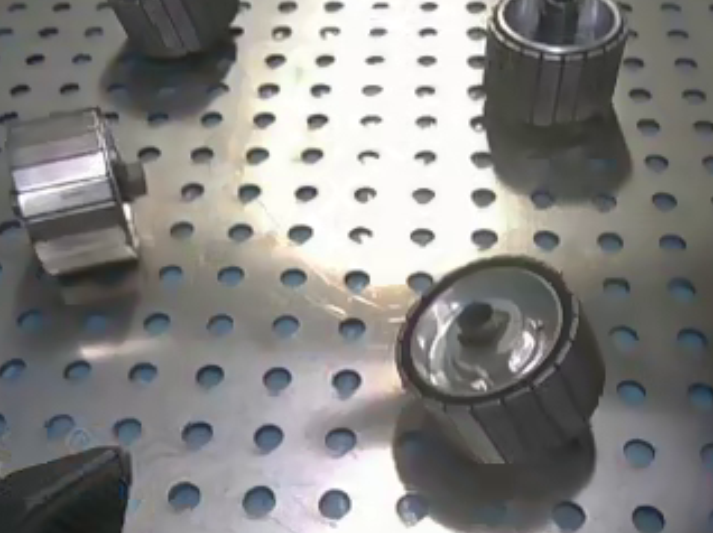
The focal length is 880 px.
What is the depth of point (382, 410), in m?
0.190
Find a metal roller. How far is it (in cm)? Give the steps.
Location: (554, 39)
Opposite edges: (488, 45), (618, 67)
Span in pixels = sqrt((618 - 488)**2 + (67 - 45)**2) = 132 px
Physical span ~ 3.5 cm
Distance = focal length * physical span / span in pixels = 880 * 3.5 / 132 = 23.3 cm
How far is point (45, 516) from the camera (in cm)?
8.0
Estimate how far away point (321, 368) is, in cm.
19.8
